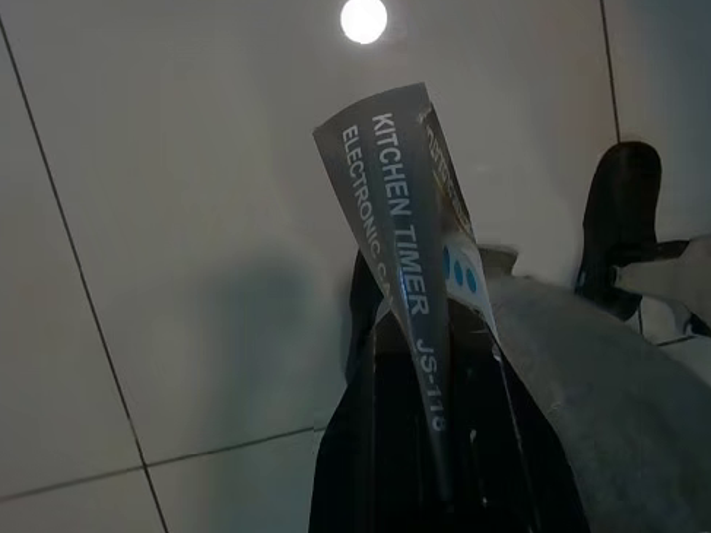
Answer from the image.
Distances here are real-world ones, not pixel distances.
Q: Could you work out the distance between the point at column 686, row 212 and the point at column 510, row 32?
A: roughly 287 millimetres
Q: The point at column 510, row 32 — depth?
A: Roughly 596 millimetres.
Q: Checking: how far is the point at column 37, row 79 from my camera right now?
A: It's 586 millimetres away.
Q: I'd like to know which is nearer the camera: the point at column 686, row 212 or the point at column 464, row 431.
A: Pretty sure it's the point at column 464, row 431.
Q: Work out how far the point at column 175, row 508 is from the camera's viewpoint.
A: The point at column 175, row 508 sits about 703 millimetres away.
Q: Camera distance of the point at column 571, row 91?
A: 614 millimetres or so.
